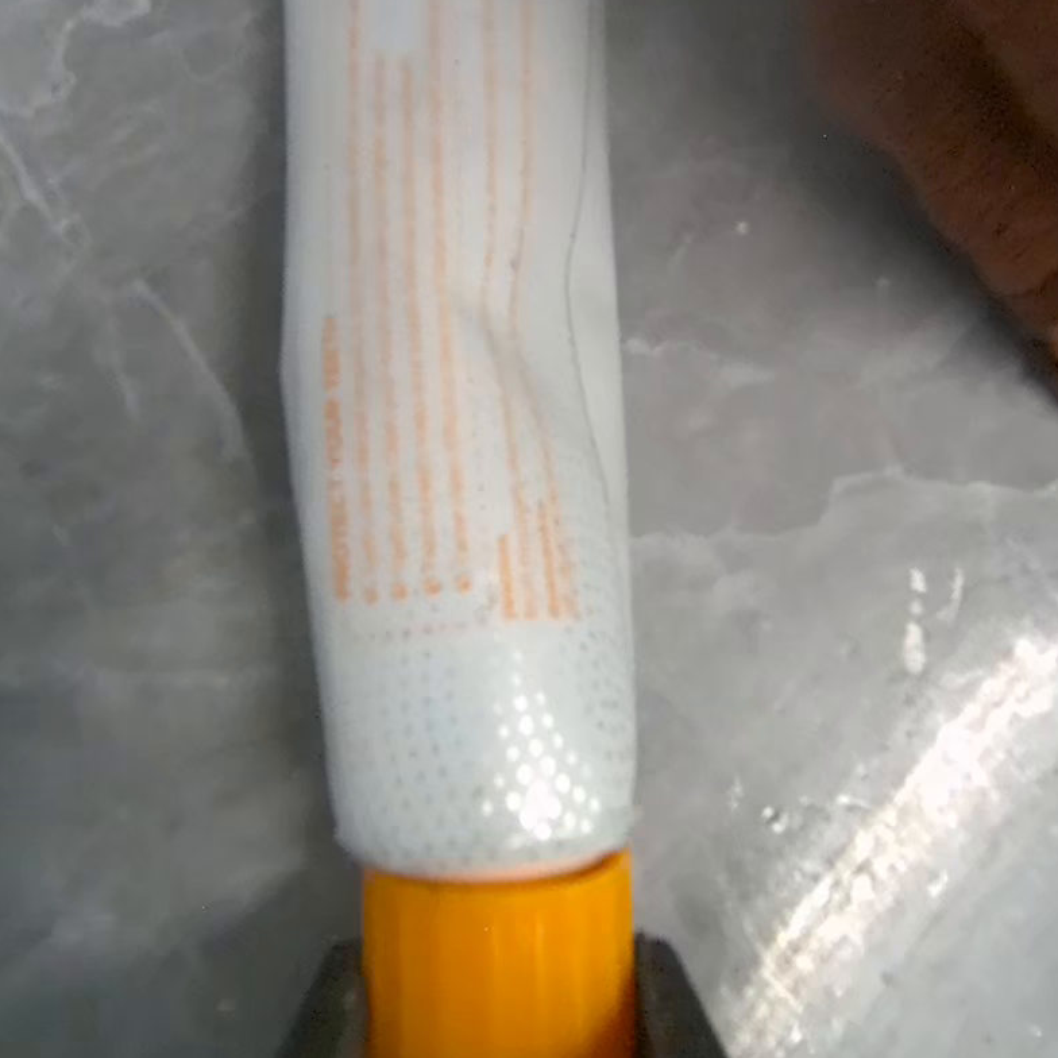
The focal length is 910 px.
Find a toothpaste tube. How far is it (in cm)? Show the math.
Position in the image: (456, 293)
Endpoints: (293, 471), (623, 461)
Size in the image = √((623 − 293)² + (471 − 461)²) = 330 px
Physical size ≈ 3.9 cm
Depth = focal length × physical size / size in the image = 910 × 3.9 / 330 = 10.8 cm
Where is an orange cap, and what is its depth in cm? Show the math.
Position in the image: (495, 1007)
Endpoints: (367, 1003), (633, 990)
Size in the image = √((633 − 367)² + (1003 − 990)²) = 266 px
Physical size ≈ 2.6 cm
Depth = focal length × physical size / size in the image = 910 × 2.6 / 266 = 8.9 cm
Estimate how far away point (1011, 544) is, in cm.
11.6
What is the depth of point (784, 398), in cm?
11.8
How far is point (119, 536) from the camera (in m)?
0.11
